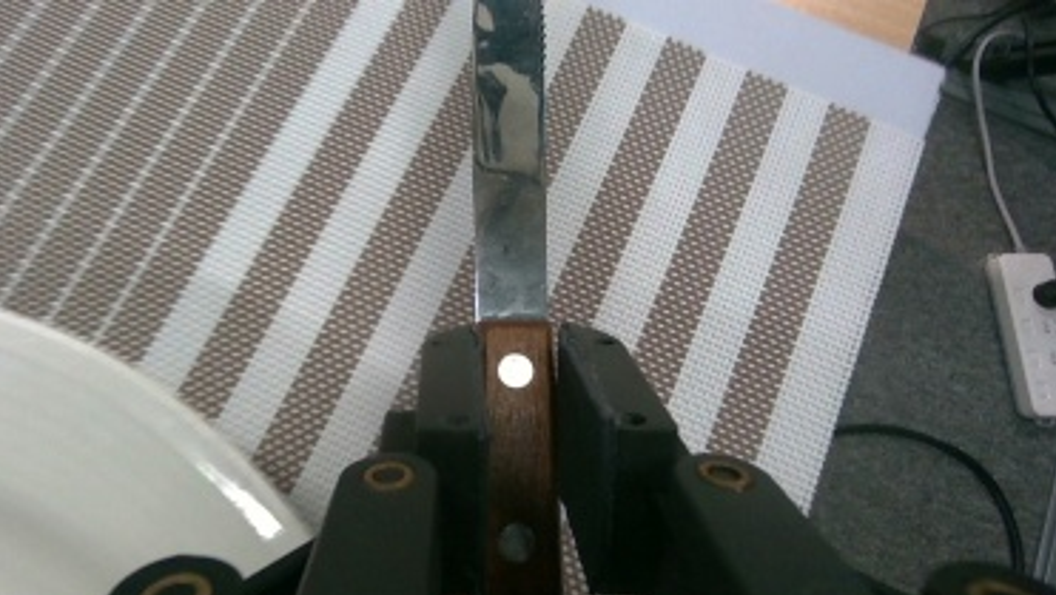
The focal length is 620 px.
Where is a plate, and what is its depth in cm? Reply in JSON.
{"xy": [46, 476], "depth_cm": 10.5}
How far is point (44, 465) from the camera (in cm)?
10.5
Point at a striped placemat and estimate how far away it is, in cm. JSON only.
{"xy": [166, 175], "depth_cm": 15.2}
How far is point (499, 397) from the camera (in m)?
0.09
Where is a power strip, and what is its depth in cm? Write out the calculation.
Position in the image: (1028, 323)
Edge pixels: (1017, 255), (1052, 417)
Span in the image = √((1052 − 1017)² + (417 − 255)²) = 166 px
Actual span ≈ 21.6 cm
Distance from the camera = focal length × actual span / span in the image = 620 × 21.6 / 166 = 80.7 cm
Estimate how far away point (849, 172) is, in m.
0.15
